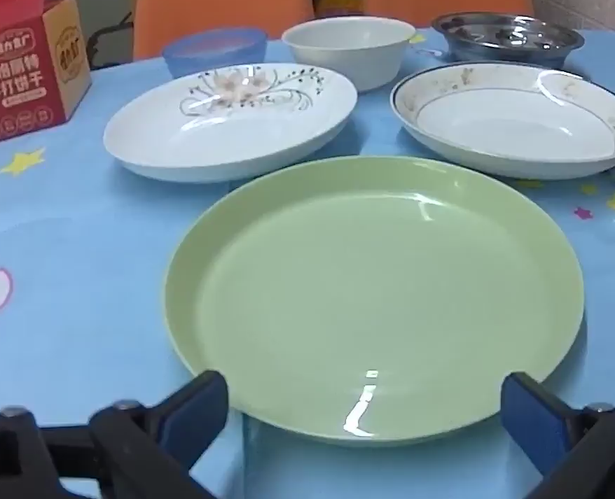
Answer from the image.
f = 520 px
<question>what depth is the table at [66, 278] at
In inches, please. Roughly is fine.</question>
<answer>roughly 10 in</answer>
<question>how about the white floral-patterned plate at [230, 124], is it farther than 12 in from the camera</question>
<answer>yep</answer>
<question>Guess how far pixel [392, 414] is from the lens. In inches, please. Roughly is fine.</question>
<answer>roughly 7 in</answer>
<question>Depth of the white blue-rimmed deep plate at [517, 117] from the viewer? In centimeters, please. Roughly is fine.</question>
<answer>roughly 36 cm</answer>
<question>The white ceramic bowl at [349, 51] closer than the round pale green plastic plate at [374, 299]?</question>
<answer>nope</answer>
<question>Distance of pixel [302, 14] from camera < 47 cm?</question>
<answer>nope</answer>
